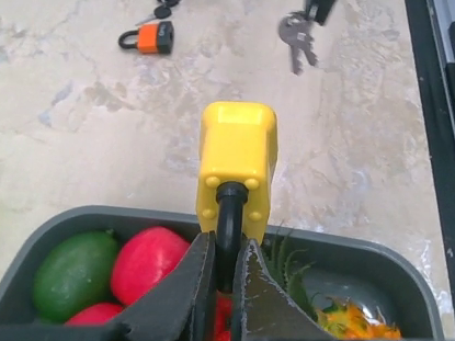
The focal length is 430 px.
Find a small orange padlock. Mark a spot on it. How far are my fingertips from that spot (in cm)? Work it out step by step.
Where the fingertips would meet: pixel (227, 247), depth ≈ 14.8 cm
Small orange padlock: pixel (155, 36), depth ≈ 55.0 cm
Ahead = object depth - fingertip depth = 55.0 - 14.8 = 40.2 cm
Right of the fingertips ≈ -11.6 cm
Down from the fingertips ≈ -20.5 cm
Distance = √(ahead² + right² + down²) = √(40.2² + (-11.6)² + (-20.5)²) = 46.6 cm
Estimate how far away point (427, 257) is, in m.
0.417
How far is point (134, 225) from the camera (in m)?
0.383
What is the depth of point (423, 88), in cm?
52.9
